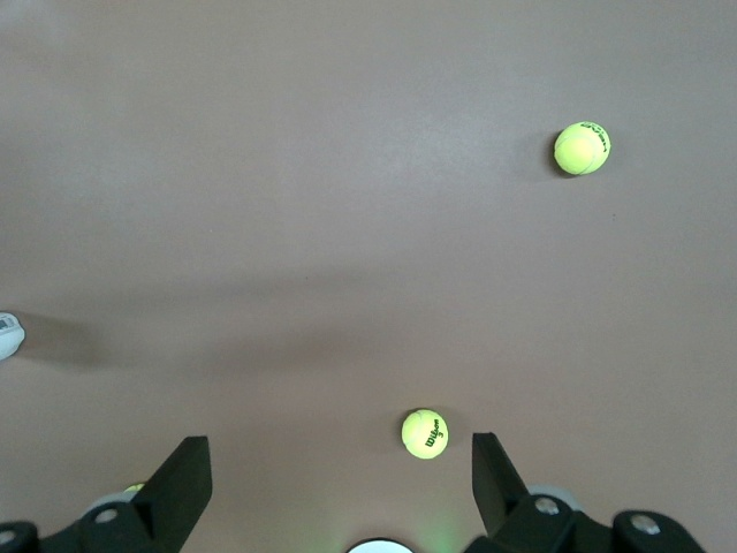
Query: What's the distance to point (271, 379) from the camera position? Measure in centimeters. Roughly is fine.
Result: approximately 69 cm
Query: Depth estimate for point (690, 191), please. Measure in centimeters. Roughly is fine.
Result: approximately 63 cm
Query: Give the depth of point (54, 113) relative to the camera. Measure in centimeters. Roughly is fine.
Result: approximately 63 cm
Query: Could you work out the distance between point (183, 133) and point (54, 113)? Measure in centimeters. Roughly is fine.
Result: approximately 19 cm
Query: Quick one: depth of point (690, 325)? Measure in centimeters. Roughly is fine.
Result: approximately 66 cm
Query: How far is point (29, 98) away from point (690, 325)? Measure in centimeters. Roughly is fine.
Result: approximately 101 cm
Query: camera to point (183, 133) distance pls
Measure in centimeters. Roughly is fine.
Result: approximately 63 cm
